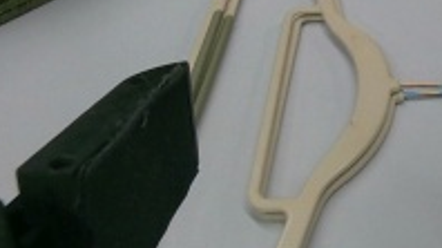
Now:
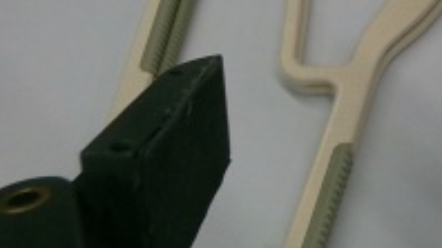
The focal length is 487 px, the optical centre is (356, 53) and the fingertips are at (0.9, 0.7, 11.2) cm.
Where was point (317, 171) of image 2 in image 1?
out of view
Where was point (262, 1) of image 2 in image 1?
[238, 148]
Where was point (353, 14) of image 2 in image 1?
[306, 158]
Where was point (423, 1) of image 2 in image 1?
[357, 146]
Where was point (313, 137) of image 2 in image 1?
out of view
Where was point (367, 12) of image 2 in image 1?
[316, 156]
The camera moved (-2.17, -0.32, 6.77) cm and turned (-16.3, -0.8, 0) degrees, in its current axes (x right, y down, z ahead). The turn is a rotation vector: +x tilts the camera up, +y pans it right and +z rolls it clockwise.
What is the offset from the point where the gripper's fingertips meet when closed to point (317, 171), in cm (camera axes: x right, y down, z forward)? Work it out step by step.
Same point in image 1: out of view, so can't triangulate
Depth: about 15.7 cm
Right of the camera = (x - centre x) * depth / focal length = (317 - 356) * 15.7 / 487 = -1.3 cm
Down from the camera = (y - centre y) * depth / focal length = (171 - 53) * 15.7 / 487 = 3.8 cm
Offset = (right, down, depth) - fingertips = (-1.3, 3.8, 15.7) - (0.9, 0.7, 11.2) = (-2.2, 3.1, 4.5) cm
Between the fingers? no
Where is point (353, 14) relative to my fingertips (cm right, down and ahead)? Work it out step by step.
Same point in image 1: (306, 158)
Lens distortion: small
Without the rotation = (306, 158) rotated by (16.3, 0.8, 0) degrees = (314, 18)
Disparity in x = 314 - 353 = -39 px
Pixels from centre = 314 - 356 = -42 px
Depth = (focal length * move right - pixels from centre * move ahead) / disparity = (487 * (-2.17) - (-42) * 6.77) / (-39) = (-1056.79 - (-284.34)) / (-39) = -772.45 / (-39) = 19.8 cm
Right of the camera = (x - centre x) * depth / focal length = (353 - 356) * 19.8 / 487 = -0.1 cm
Down from the camera = (y - centre y) * depth / focal length = (14 - 53) * 19.8 / 487 = -1.6 cm
Offset = (right, down, depth) - fingertips = (-0.1, -1.6, 19.8) - (0.9, 0.7, 11.2) = (-1.0, -2.3, 8.6) cm
Between the fingers? no
